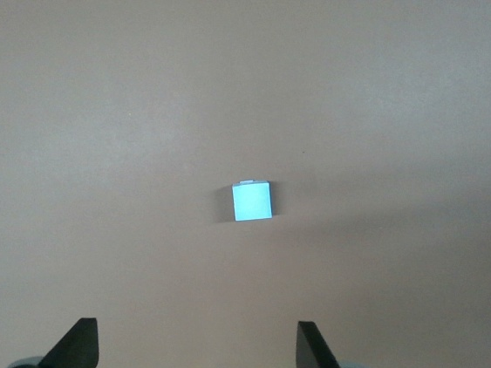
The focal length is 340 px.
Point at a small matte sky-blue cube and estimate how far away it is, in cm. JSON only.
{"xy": [252, 194], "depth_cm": 56.6}
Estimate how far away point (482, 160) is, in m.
0.600
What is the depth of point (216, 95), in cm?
60.0
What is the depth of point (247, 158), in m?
0.617
